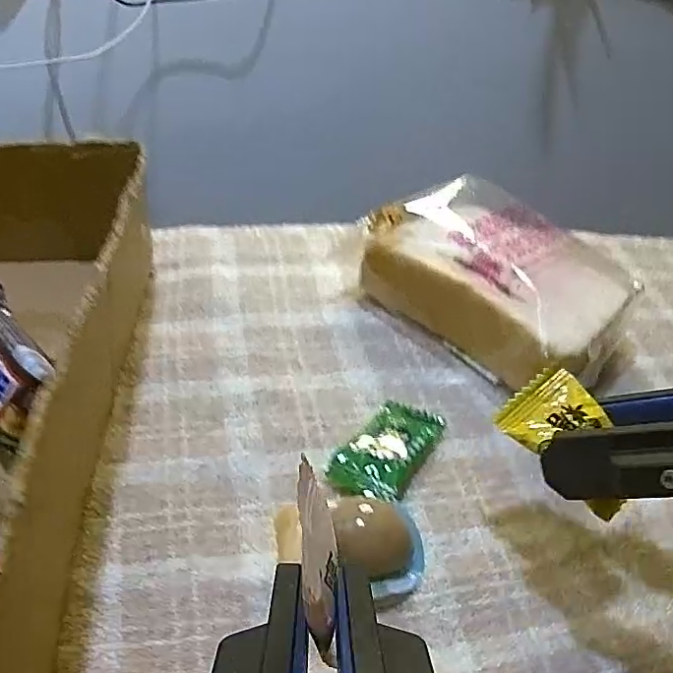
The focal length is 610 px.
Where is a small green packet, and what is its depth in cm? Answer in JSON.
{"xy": [379, 461], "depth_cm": 19.8}
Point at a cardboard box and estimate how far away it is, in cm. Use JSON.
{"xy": [50, 222], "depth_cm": 25.8}
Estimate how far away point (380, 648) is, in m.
0.09
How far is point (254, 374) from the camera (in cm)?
23.2
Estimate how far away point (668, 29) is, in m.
0.58
